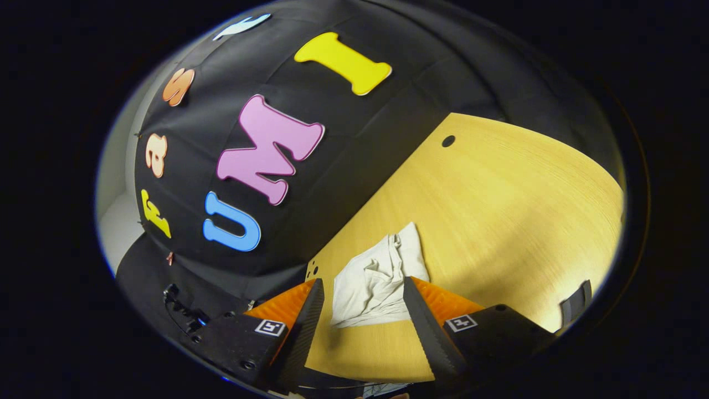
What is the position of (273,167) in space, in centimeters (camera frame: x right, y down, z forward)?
(-29.4, -14.8, 57.6)

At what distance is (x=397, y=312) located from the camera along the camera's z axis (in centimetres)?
31.2

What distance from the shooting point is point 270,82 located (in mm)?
402

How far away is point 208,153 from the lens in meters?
0.468

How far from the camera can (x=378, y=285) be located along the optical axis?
362 millimetres

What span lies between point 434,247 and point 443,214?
0.315 ft

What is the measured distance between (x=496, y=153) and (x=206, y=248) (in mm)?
1240

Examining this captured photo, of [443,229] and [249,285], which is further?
[249,285]

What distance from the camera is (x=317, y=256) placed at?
37.13 inches

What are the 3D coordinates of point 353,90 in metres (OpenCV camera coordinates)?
(-0.008, -0.432, 0.479)

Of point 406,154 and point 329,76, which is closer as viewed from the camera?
point 329,76

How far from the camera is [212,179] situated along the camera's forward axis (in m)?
0.523

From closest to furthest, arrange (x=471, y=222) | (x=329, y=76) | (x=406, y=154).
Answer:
1. (x=471, y=222)
2. (x=329, y=76)
3. (x=406, y=154)

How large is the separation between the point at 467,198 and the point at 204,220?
0.984 meters

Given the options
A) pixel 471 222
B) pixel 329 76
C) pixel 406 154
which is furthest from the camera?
pixel 406 154

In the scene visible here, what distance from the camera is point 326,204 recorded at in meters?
0.721

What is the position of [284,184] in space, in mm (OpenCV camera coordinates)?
(-266, -84, 623)

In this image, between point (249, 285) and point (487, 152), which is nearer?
point (487, 152)

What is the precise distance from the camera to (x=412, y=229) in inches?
16.55

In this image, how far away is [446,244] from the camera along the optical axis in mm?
340

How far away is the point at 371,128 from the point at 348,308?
0.663m

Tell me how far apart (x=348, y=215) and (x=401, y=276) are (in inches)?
19.02

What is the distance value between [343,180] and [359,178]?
2.54 inches
